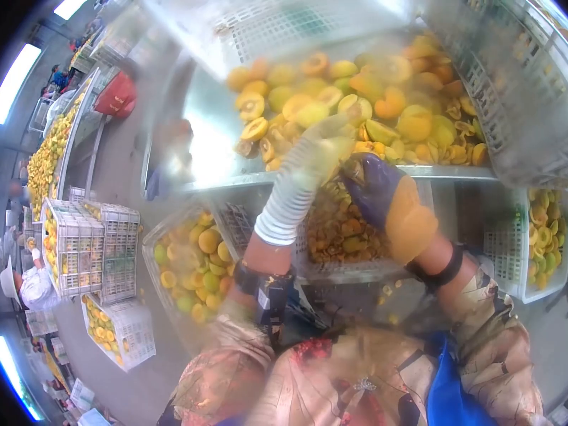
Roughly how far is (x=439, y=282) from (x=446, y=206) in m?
0.641

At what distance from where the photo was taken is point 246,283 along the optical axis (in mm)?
265

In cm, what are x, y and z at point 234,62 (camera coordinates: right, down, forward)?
(-13.5, -38.6, 45.4)

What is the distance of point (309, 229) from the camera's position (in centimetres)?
71.5

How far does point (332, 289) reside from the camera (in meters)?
0.737

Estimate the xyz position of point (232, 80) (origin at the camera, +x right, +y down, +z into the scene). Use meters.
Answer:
(-0.120, -0.295, 0.413)

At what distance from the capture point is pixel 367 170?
0.790 feet

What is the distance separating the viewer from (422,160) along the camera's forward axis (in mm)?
294

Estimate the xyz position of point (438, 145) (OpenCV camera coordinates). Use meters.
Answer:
(0.261, -0.118, 0.291)

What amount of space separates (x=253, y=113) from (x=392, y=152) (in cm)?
27.0

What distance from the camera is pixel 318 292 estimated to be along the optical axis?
0.737m

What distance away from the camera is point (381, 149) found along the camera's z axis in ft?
0.985

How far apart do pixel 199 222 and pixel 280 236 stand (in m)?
0.465

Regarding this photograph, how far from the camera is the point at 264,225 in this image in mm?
245

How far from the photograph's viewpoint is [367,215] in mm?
251
